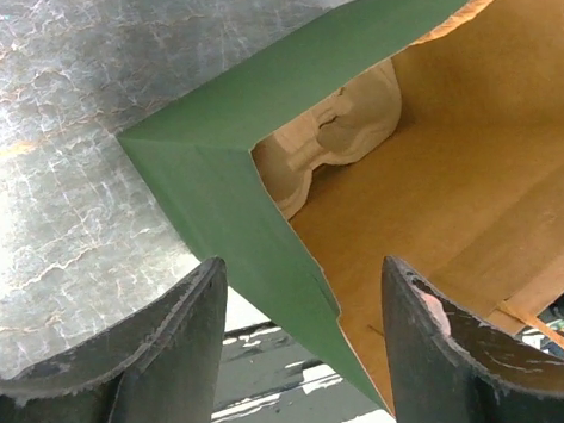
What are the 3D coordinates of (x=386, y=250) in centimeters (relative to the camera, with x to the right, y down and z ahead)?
(5.6, 2.1, 27.1)

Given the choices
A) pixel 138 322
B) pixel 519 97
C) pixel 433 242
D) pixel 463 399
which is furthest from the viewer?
pixel 519 97

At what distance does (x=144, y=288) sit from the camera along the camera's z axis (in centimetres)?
40.1

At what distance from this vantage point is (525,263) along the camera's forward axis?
0.211 m

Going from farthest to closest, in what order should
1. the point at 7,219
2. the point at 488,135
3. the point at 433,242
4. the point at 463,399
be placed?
the point at 7,219, the point at 488,135, the point at 433,242, the point at 463,399

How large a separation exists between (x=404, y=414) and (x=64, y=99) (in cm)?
32.5

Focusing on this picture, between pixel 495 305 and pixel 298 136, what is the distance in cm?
21.1

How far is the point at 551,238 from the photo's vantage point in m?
0.216

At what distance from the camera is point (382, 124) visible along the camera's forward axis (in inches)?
16.38

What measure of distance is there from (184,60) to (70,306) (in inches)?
7.80

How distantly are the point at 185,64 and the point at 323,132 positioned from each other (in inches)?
4.67

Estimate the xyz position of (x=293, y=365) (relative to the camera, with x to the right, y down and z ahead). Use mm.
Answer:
(12, 139, 467)

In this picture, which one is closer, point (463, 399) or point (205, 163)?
point (463, 399)

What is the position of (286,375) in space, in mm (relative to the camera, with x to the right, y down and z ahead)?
(5, 148, 466)

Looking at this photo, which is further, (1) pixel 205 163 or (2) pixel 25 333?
(2) pixel 25 333

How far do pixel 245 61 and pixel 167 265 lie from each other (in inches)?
6.57

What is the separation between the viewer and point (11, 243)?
0.358 metres

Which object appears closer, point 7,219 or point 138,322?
point 138,322

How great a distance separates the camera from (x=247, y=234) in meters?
0.202

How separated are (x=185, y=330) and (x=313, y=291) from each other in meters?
0.076

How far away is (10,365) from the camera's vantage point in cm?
37.0

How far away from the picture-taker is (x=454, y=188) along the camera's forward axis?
292 millimetres

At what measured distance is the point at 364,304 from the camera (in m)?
0.235
